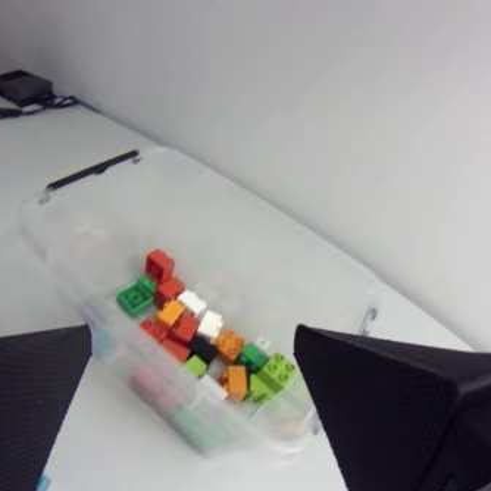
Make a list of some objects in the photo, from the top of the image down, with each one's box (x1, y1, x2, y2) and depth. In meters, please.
clear plastic storage bin: [19, 148, 379, 454], 0.335 m
orange toy brick: [144, 248, 175, 285], 0.401 m
orange toy brick: [154, 276, 185, 309], 0.401 m
green toy brick: [118, 279, 153, 318], 0.399 m
white toy brick: [176, 290, 207, 318], 0.394 m
orange toy brick: [156, 300, 185, 331], 0.378 m
white toy brick: [197, 310, 223, 341], 0.375 m
orange toy brick: [171, 315, 200, 344], 0.363 m
orange toy brick: [213, 329, 246, 365], 0.370 m
orange toy brick: [162, 338, 190, 363], 0.341 m
green toy brick: [237, 344, 269, 373], 0.353 m
green toy brick: [259, 353, 297, 393], 0.323 m
orange toy brick: [221, 365, 248, 401], 0.328 m
green toy brick: [244, 373, 276, 404], 0.323 m

